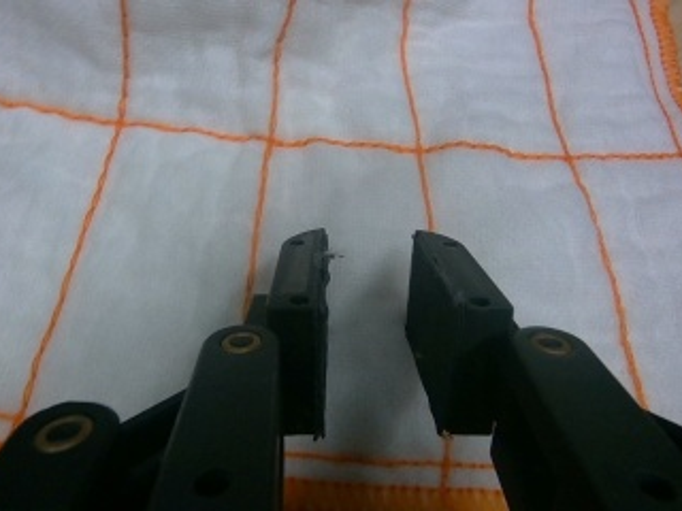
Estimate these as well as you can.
Question: Are the camera and the surface at (499, 133) separated by more than 8 inches?
Answer: No.

Question: Need depth of the surface at (271, 101) from the camera. In inches, please. No need to be exact.
Answer: 6

Question: I need the actual distance from the surface at (11, 307) to the surface at (24, 409), not the on-screen one. In inches, please. No need to be exact.
Answer: 1

Question: Can you tell how far the surface at (11, 307) is from the camera in inches? No need to be exact.
Answer: 4

Question: How far does the surface at (499, 133) sit from the surface at (631, 88) in inches? No need to be exact.
Answer: 2

Question: Tell me how far it is between the surface at (271, 101) and the surface at (403, 258). In inches, please. No need to be exact.
Answer: 3

